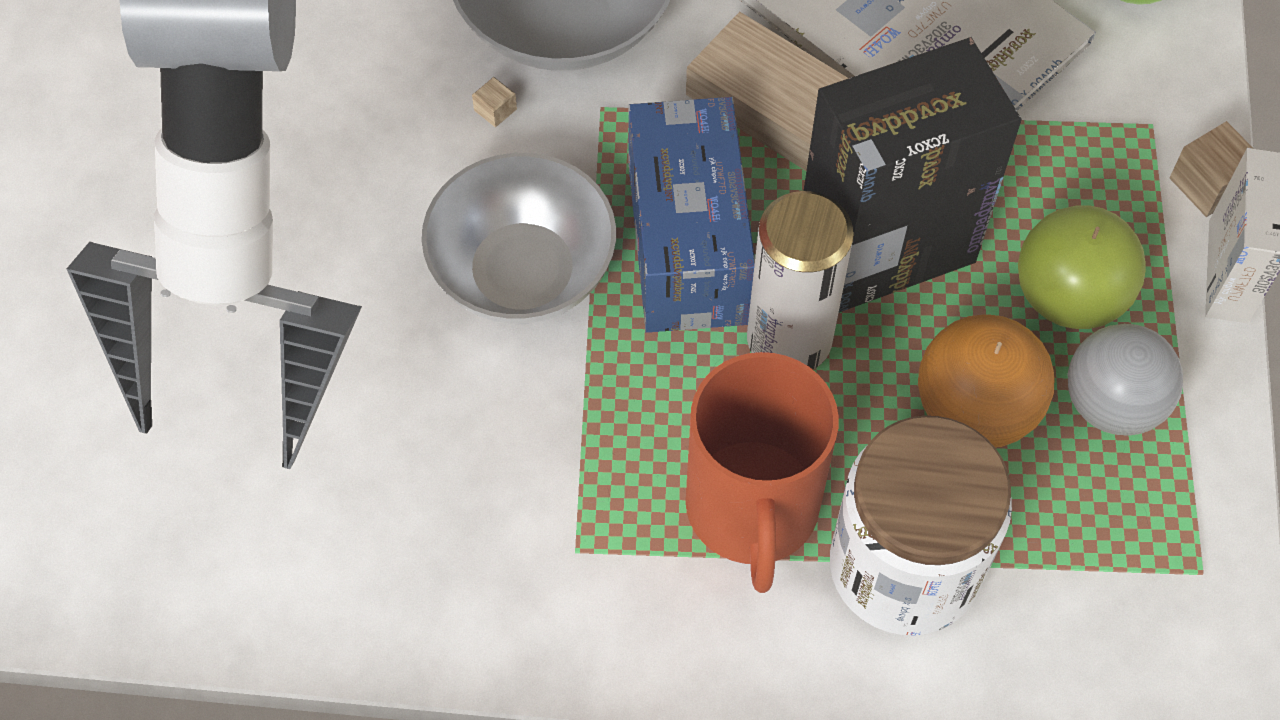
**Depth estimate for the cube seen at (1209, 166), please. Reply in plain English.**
The distance from the camera to the cube seen at (1209, 166) is 45.9 inches.

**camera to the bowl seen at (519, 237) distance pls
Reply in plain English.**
The camera is separated from the bowl seen at (519, 237) by 46.2 inches.

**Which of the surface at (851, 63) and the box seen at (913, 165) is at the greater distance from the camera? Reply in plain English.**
In terms of distance to the camera, between the surface at (851, 63) and the box seen at (913, 165) the larger belongs to the surface at (851, 63).

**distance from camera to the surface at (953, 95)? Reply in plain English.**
By my estimate, the surface at (953, 95) is 40.8 inches from the camera.

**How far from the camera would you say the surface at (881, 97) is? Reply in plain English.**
The distance from the camera to the surface at (881, 97) comes out to 40.8 inches.

